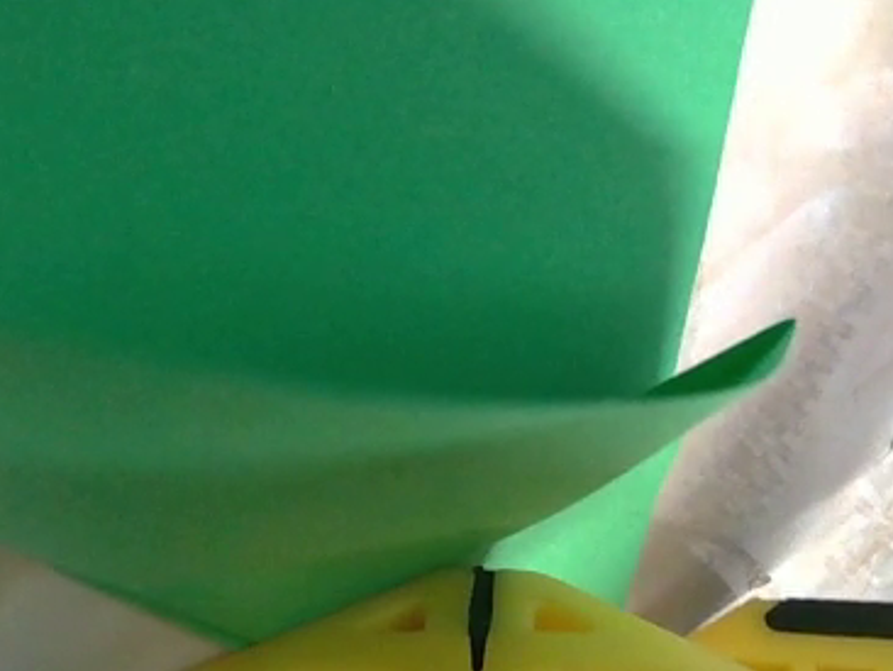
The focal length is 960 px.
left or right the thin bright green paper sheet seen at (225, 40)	left
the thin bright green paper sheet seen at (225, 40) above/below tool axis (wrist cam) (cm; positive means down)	-6.2
